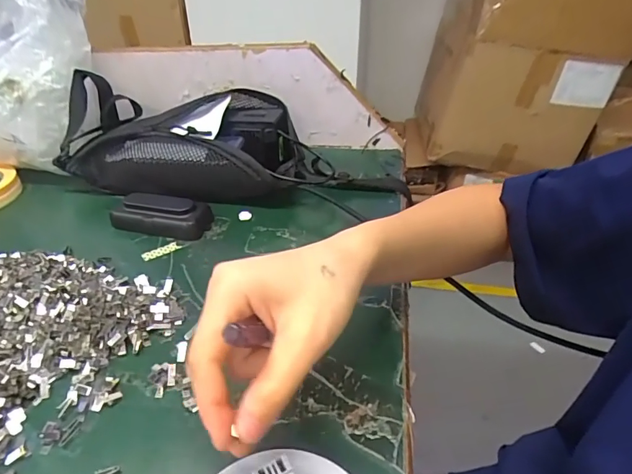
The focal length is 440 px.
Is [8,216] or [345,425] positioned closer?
[345,425]

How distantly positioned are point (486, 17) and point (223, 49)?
0.957m

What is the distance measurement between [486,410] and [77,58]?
1286 mm

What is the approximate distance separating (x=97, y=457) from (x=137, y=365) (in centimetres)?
6.8

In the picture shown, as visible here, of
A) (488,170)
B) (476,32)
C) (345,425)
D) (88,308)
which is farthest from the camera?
(488,170)

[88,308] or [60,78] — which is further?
[60,78]

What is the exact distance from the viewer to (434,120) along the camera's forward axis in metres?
1.486

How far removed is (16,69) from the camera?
469mm

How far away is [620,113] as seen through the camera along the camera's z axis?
1366 millimetres

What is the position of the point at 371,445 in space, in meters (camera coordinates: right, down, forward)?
(0.033, 0.125, 0.266)

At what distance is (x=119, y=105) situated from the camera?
1.843 feet

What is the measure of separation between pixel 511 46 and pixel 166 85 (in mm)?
1030

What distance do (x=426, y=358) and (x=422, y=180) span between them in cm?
60.1

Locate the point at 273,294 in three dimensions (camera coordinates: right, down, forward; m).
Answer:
(-0.021, 0.028, 0.214)

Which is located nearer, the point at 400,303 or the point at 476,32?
the point at 400,303

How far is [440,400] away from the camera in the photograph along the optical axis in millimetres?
1286

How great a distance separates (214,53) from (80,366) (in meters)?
0.412

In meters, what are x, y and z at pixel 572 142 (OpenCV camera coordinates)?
(0.747, -0.277, 1.344)

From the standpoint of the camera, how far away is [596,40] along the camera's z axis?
3.978 ft

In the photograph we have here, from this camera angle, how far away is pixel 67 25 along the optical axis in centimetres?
48.7

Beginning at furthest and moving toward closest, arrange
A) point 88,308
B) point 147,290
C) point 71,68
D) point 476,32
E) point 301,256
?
point 476,32
point 71,68
point 147,290
point 88,308
point 301,256

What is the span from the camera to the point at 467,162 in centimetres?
136.5

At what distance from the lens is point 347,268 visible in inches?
9.20
